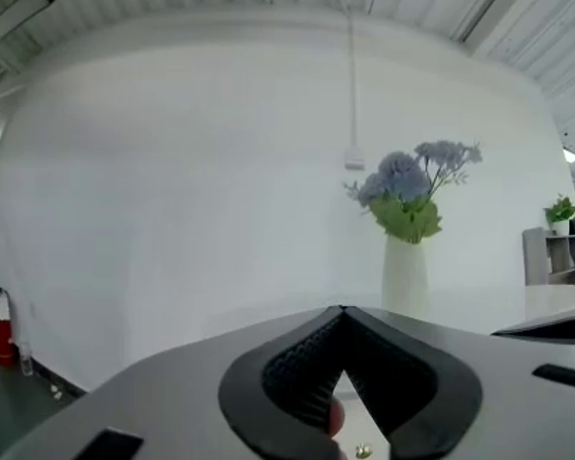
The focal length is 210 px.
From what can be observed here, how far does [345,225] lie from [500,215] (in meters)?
0.89

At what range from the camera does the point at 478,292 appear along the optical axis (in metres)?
0.76

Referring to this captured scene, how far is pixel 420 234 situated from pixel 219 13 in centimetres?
185.1

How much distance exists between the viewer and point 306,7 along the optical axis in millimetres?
1057

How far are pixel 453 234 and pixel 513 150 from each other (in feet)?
2.78

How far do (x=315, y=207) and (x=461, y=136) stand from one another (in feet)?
3.11

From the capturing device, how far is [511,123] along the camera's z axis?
0.85 m

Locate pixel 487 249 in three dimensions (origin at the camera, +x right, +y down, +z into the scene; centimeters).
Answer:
(97.6, 13.8, 78.1)

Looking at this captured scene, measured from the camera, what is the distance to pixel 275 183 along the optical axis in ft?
2.93

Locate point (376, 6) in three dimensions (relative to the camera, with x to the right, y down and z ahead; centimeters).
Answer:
(53.2, -159.7, 94.9)

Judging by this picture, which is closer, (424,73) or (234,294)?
(234,294)

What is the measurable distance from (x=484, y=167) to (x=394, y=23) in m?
1.27

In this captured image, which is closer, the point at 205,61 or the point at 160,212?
the point at 160,212

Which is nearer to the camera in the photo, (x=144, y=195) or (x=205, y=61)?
(x=144, y=195)

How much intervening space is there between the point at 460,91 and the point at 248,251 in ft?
5.13

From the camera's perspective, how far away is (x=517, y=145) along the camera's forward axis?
82.8 centimetres

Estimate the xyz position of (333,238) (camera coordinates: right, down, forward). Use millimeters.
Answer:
(183, 37, 850)

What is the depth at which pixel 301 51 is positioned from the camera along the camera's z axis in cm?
99.0

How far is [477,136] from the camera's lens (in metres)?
0.86

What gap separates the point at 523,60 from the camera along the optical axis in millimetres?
796

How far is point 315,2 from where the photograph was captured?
1.04m
